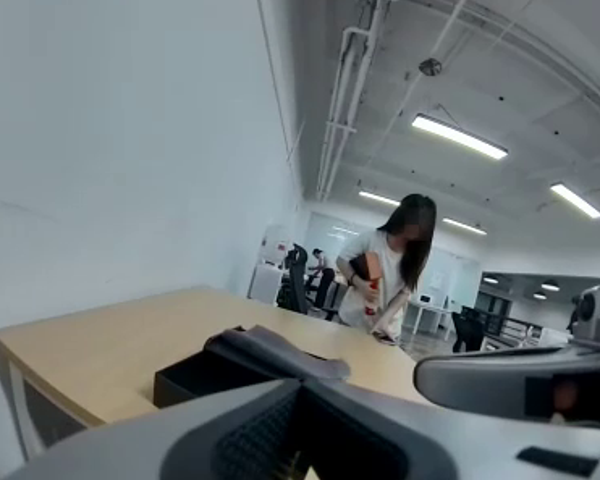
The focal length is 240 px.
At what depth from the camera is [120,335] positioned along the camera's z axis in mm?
448

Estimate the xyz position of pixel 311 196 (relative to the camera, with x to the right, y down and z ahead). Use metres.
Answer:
(0.215, -0.834, 4.625)

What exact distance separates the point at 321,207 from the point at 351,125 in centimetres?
209.7

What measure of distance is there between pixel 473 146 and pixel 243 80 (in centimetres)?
239.8

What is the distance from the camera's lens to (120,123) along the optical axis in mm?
509

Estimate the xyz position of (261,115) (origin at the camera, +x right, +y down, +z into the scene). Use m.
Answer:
(-0.247, -0.809, 1.495)

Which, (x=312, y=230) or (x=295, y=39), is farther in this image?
(x=312, y=230)

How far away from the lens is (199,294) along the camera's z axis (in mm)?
1005

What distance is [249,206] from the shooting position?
177.9 centimetres

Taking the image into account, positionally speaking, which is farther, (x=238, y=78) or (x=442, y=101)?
(x=442, y=101)

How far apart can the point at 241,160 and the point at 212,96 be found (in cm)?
52.2

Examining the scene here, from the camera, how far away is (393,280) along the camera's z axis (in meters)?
1.158

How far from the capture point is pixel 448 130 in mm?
2197

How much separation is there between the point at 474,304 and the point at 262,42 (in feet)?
17.677

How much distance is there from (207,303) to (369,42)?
84.83 inches

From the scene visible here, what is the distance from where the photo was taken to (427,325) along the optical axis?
169.59 inches

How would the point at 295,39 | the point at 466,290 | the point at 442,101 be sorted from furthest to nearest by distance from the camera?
1. the point at 466,290
2. the point at 442,101
3. the point at 295,39

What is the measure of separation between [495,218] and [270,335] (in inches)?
228.77

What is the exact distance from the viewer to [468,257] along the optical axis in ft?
14.319

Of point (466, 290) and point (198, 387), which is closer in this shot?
point (198, 387)

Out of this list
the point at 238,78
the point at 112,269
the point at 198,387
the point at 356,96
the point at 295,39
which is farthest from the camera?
the point at 356,96

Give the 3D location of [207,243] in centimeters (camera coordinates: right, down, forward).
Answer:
(-47.7, 1.2, 121.8)

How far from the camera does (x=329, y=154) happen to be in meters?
3.379
